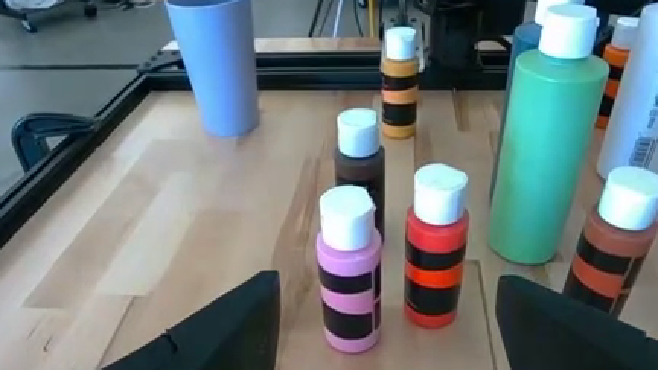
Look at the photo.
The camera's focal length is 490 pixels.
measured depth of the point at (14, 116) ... 2.48 m
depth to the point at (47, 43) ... 3.32 m
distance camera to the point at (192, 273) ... 0.35 m
